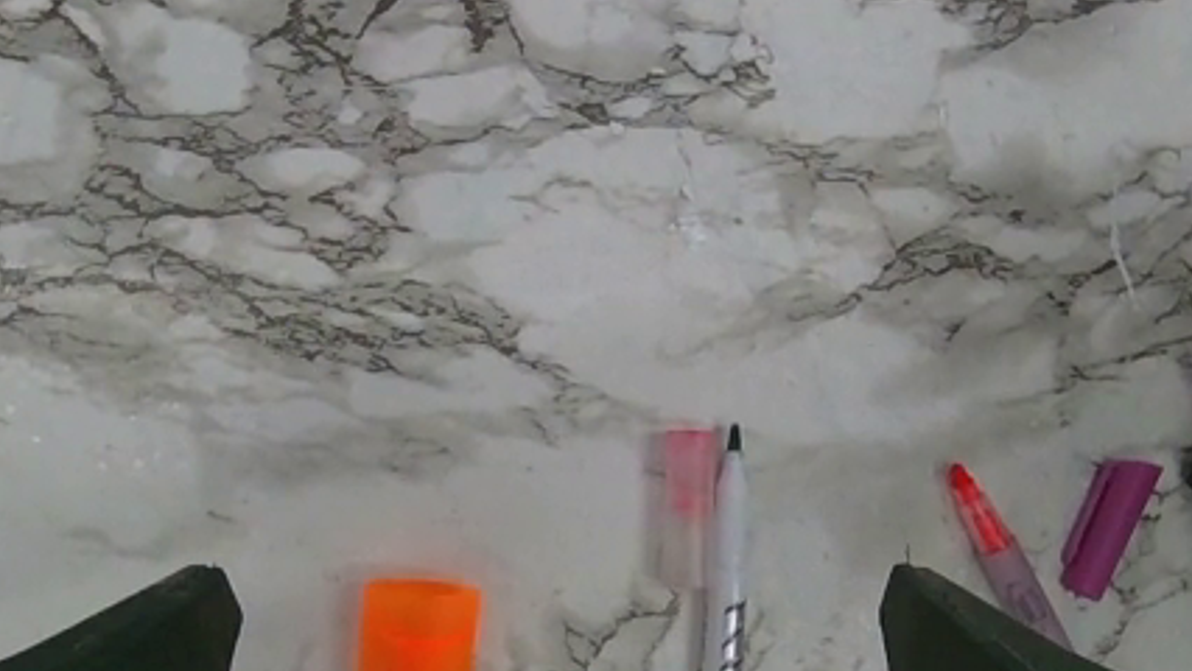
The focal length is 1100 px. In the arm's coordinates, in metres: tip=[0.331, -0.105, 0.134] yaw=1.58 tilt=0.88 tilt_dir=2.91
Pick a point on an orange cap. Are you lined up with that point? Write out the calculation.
Orange cap: pixel (415, 641)
Going straight down, the gripper lands at: (443, 517)
Error right in the picture ≈ -0.008 m
Error up in the picture ≈ -0.028 m
Picture right, in the arm's axes = (cos(yaw), sin(yaw)) = (cos(1.58), sin(1.58)) = (-0.009, 1.000)
Picture up, in the arm's axes = (-sin(yaw), cos(yaw)) = (-1.000, -0.009)
Move = error right * picture right + error up * picture up = -0.008 * (-0.009, 1.000) + (-0.028) * (-1.000, -0.009) = (0.028, -0.008) m
Target = tip + move = (0.331, -0.105) + (0.028, -0.008) = (0.359, -0.113) m
Distance to move = sqrt(0.028^2 + (-0.008)^2) = 0.029 m
Lined up (within 0.02 m)? 0.029 >= 0.02, so no
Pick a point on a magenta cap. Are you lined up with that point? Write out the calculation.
Magenta cap: pixel (1123, 482)
Going straight down, the gripper lands at: (443, 517)
Error right in the picture ≈ 0.187 m
Error up in the picture ≈ 0.004 m
Picture right, in the arm's axes = (cos(yaw), sin(yaw)) = (cos(1.58), sin(1.58)) = (-0.009, 1.000)
Picture up, in the arm's axes = (-sin(yaw), cos(yaw)) = (-1.000, -0.009)
Move = error right * picture right + error up * picture up = 0.187 * (-0.009, 1.000) + 0.004 * (-1.000, -0.009) = (-0.006, 0.187) m
Target = tip + move = (0.331, -0.105) + (-0.006, 0.187) = (0.325, 0.082) m
Distance to move = sqrt((-0.006)^2 + 0.187^2) = 0.187 m
Lined up (within 0.02 m)? 0.187 >= 0.02, so no
